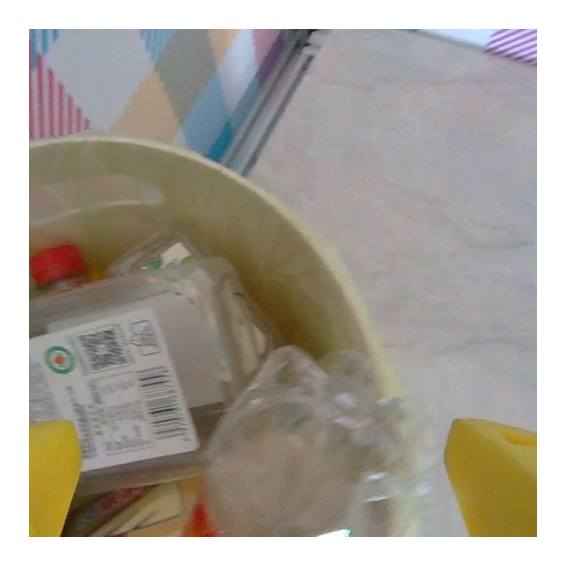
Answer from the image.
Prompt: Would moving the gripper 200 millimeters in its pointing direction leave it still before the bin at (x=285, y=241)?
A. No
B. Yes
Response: A

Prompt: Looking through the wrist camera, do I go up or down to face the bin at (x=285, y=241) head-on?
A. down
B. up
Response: B

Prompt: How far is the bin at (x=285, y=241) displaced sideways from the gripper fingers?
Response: 11 millimeters to the right

